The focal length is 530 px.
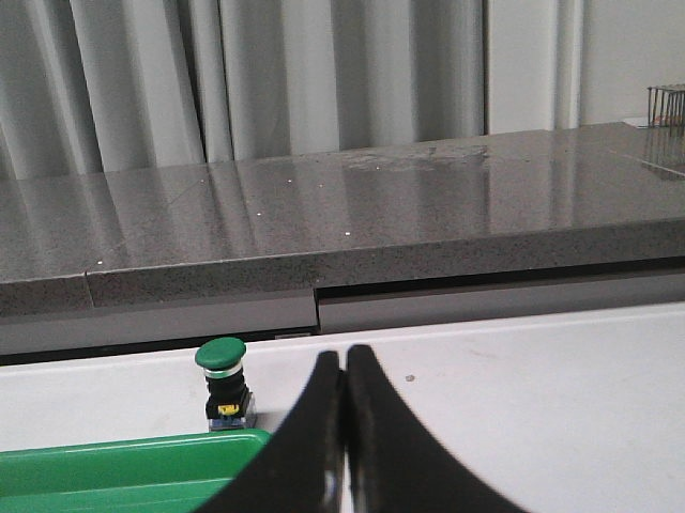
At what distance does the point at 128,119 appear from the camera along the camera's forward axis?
1120 mm

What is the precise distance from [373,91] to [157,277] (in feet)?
2.405

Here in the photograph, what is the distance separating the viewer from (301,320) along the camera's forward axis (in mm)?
568

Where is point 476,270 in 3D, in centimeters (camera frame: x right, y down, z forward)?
(14.0, 2.7, 53.6)

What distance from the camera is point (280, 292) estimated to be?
551mm

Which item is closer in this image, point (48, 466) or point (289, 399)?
point (48, 466)

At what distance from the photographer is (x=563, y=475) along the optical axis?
358 mm

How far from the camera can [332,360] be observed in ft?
0.345

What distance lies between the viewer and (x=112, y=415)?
472 mm

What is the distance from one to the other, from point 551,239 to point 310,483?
509 millimetres

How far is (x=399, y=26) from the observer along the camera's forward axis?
104.1 cm

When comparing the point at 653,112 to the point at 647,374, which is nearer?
the point at 647,374

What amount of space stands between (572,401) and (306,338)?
26.1cm

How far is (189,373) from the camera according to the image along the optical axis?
1.720 ft

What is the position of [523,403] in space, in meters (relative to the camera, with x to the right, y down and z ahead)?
(0.150, 0.130, 0.431)

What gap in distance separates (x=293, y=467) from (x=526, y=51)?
112.8 centimetres

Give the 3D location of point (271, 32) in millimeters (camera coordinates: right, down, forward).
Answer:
(-137, -429, 1073)

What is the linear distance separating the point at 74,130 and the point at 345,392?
117.9cm

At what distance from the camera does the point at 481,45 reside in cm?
105.3

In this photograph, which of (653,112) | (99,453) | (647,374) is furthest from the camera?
(653,112)

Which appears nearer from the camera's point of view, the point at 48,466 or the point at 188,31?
the point at 48,466

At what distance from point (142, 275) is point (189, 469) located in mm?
219

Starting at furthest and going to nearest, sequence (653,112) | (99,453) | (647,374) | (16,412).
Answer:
(653,112) > (16,412) > (647,374) > (99,453)
